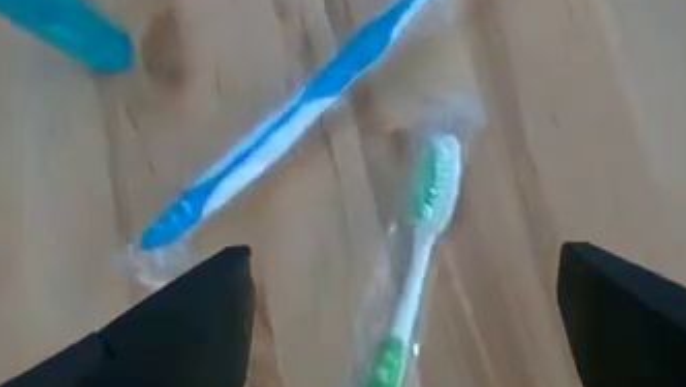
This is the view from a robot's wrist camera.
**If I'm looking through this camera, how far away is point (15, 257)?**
about 9.9 inches

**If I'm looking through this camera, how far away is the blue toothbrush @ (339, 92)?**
about 8.5 inches

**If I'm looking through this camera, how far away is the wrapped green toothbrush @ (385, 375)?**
about 8.2 inches

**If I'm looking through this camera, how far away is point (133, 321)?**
about 3.1 inches

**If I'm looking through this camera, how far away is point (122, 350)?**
about 2.8 inches

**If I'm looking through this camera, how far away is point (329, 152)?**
about 9.0 inches

